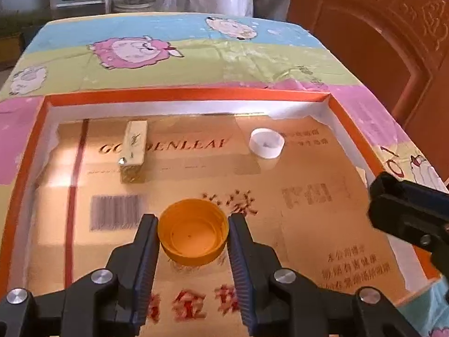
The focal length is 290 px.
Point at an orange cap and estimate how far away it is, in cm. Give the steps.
Pixel: (193, 231)
Opposite edges: (192, 198), (192, 267)
Size in the image = 267 − 198 = 69 px
Actual size ≈ 3.0 cm
Depth = focal length × actual size ÷ size in the image = 290 × 3.0 ÷ 69 = 12.6 cm
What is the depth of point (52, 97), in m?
0.24
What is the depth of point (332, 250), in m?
0.19
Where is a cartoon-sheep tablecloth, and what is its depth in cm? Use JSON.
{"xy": [197, 47], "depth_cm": 40.6}
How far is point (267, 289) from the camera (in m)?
0.07
